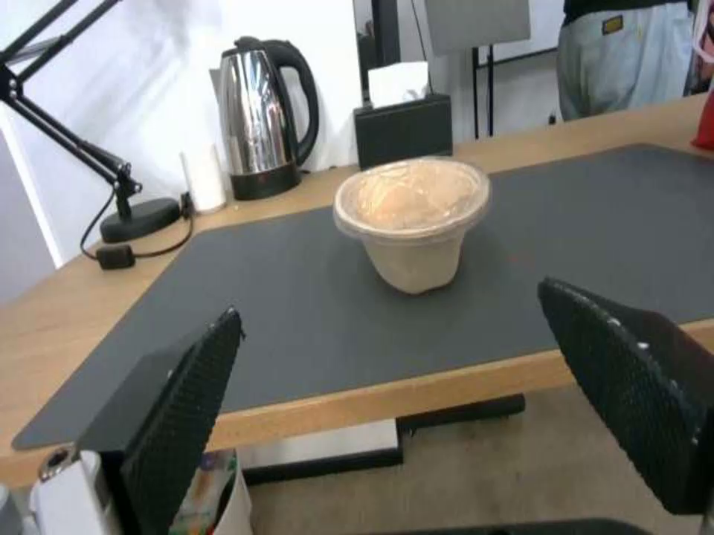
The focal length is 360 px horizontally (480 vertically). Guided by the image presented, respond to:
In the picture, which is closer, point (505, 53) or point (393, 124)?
point (393, 124)

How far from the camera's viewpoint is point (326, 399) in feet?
0.783

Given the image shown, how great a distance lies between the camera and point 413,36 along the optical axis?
2.543 m

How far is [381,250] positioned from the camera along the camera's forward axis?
0.305 m

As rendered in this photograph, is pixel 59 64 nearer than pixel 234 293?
No

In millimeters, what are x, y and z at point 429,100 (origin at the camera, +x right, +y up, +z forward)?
(146, 261, 724)

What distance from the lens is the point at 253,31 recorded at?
77.6 cm

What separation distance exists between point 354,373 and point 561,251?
0.231 metres

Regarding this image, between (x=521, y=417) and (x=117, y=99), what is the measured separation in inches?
58.27

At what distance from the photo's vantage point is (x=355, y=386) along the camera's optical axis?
0.798 ft

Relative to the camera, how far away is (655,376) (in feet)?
0.249

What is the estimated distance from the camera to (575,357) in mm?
105

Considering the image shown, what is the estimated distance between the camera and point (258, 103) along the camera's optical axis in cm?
69.2

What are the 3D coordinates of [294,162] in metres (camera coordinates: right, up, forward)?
(-0.131, 0.179, 0.771)

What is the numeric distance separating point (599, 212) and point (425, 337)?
0.273m

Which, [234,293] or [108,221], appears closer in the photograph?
[234,293]

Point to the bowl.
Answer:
(412, 215)

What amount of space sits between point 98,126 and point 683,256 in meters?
1.055
